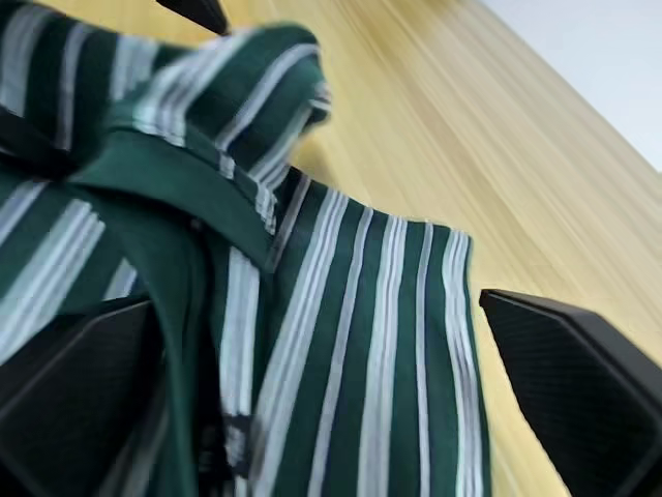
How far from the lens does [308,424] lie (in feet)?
0.340

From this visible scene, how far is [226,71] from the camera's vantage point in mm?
108

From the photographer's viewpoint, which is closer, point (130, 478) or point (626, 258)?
point (130, 478)

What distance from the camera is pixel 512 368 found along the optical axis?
0.079 meters

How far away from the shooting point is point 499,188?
256mm

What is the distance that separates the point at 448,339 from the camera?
0.147 m

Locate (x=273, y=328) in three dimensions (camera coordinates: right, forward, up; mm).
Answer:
(-21, 115, -22)

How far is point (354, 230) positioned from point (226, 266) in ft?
0.240

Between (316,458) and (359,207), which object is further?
(359,207)

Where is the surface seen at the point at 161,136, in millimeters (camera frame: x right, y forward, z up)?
(-55, 101, 43)

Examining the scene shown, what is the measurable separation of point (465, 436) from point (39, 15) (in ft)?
0.745

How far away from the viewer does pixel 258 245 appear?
0.383ft

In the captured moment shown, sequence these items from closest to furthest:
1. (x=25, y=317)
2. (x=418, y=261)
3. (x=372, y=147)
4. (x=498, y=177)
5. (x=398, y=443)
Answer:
(x=25, y=317), (x=398, y=443), (x=418, y=261), (x=372, y=147), (x=498, y=177)

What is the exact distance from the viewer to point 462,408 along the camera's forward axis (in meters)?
0.131

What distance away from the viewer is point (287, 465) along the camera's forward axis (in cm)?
9.5

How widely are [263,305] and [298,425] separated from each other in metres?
0.041

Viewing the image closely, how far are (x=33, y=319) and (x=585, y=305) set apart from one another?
0.938ft

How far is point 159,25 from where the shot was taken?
0.189 metres

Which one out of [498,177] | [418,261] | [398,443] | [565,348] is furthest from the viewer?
[498,177]

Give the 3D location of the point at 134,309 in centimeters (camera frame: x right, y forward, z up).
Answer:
(-4.6, 7.4, -0.9)

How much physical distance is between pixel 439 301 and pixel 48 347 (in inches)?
5.75

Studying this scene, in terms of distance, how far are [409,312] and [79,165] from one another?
14.9 cm

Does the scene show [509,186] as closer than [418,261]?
No
